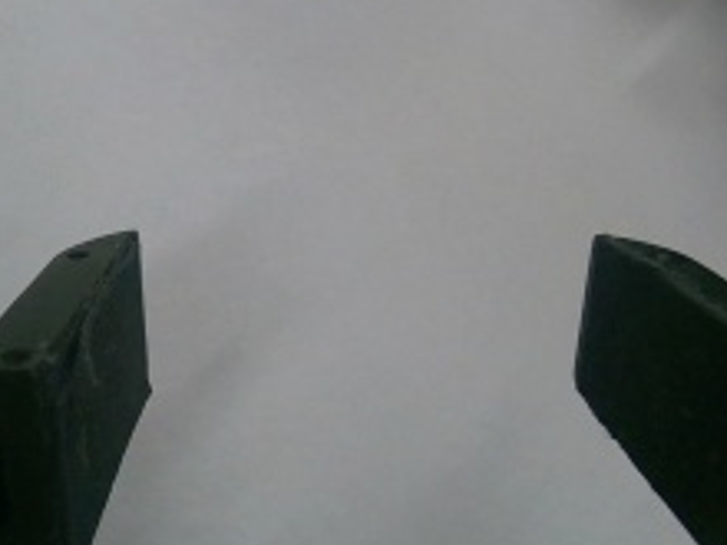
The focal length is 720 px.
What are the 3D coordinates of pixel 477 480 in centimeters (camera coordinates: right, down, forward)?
(2.7, 5.0, 17.6)

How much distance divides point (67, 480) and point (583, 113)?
23.6cm

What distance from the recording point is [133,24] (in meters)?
0.189

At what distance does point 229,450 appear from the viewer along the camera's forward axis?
0.494 feet

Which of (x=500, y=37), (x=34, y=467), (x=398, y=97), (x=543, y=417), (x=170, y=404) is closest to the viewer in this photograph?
(x=34, y=467)

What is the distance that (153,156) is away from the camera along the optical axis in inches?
6.84

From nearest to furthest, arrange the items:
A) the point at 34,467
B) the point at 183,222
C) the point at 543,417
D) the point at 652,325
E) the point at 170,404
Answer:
the point at 34,467
the point at 652,325
the point at 170,404
the point at 183,222
the point at 543,417

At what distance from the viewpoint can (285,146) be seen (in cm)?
19.5

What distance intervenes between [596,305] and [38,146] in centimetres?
12.6

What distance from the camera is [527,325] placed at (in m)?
0.206

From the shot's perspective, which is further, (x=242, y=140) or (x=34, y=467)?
(x=242, y=140)

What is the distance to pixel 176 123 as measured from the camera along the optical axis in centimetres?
18.1

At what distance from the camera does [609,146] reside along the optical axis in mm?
263

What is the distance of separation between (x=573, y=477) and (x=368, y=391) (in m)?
0.060

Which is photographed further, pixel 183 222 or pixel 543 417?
pixel 543 417

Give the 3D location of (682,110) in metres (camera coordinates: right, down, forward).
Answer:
(0.124, -0.064, 0.295)

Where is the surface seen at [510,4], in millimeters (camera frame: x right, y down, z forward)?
(54, -101, 276)

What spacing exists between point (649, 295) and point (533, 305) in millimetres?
117

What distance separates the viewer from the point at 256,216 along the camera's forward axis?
0.180 meters

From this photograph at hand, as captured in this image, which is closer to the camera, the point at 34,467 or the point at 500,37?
the point at 34,467

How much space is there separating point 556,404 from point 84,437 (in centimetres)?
14.8

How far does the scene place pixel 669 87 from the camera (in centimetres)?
29.9
